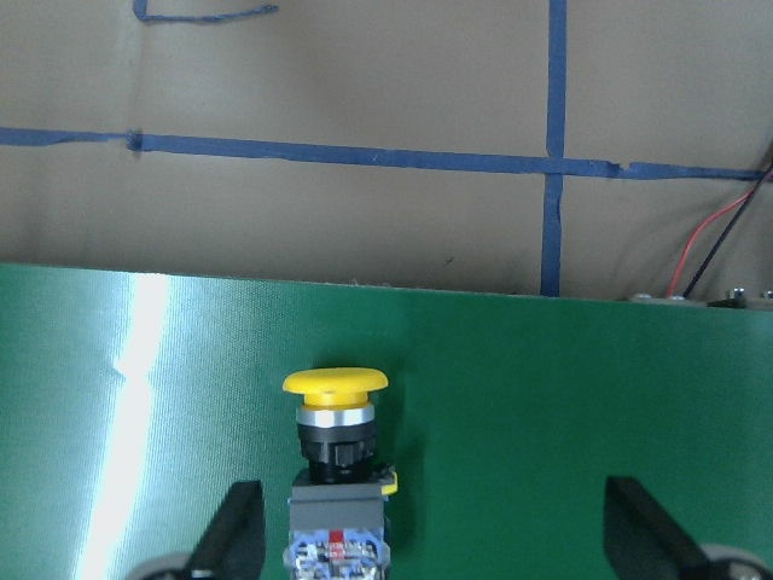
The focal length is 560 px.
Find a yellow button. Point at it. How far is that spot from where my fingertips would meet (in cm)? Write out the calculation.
Where the fingertips would meet: pixel (430, 492), depth ≈ 16.0 cm
Yellow button: pixel (337, 384), depth ≈ 20.9 cm
Ahead = object depth - fingertip depth = 20.9 - 16.0 = 4.9 cm
Right of the fingertips ≈ -3.1 cm
Down from the fingertips ≈ -2.2 cm
Straight-line distance = √(ahead² + right² + down²) = √(4.9² + (-3.1)² + (-2.2)²) = 6.2 cm
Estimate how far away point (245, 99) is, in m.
0.320
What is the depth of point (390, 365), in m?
0.230
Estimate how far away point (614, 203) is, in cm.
31.0
